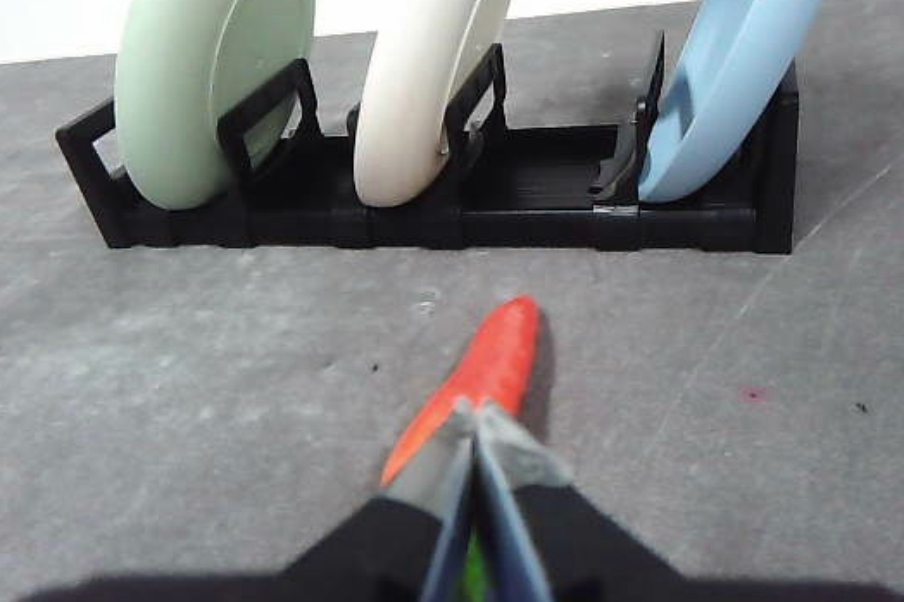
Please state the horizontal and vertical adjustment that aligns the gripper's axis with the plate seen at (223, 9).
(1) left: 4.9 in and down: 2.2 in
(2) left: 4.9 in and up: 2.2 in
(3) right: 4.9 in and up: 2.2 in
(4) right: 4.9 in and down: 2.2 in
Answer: (2)
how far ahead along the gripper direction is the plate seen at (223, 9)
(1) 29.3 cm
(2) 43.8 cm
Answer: (1)
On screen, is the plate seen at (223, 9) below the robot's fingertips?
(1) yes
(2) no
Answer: (2)
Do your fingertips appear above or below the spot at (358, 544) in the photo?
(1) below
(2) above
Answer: (2)
